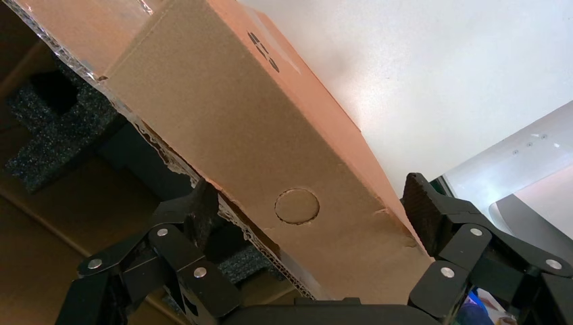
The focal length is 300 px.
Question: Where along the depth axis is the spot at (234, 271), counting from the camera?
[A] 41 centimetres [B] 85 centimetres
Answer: A

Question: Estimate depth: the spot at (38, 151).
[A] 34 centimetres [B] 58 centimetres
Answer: A

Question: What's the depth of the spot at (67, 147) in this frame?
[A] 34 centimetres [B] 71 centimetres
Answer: A

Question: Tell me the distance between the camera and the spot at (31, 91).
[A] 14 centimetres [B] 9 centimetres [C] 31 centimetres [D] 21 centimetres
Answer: C

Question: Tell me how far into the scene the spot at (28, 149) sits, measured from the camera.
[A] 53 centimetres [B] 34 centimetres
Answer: B

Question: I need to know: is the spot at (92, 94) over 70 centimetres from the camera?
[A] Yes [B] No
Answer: B

